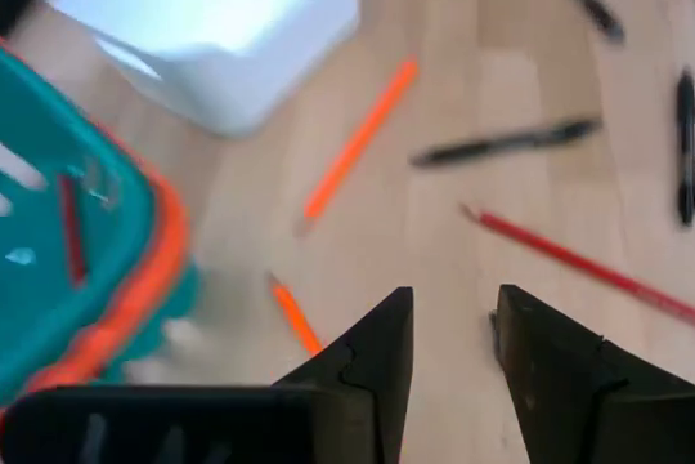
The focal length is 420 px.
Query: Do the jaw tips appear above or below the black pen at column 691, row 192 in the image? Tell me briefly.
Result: The jaw tips appear below the black pen at column 691, row 192 in the image.
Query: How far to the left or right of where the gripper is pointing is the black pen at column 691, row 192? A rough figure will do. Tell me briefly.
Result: For the black pen at column 691, row 192: 7 in right.
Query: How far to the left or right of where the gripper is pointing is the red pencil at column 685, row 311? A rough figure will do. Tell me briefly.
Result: For the red pencil at column 685, row 311: 6 in right.
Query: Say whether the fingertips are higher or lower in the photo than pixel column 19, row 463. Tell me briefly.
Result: In the photo, the fingertips appear higher than pixel column 19, row 463.
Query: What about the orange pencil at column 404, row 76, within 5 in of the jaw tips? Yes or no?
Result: No.
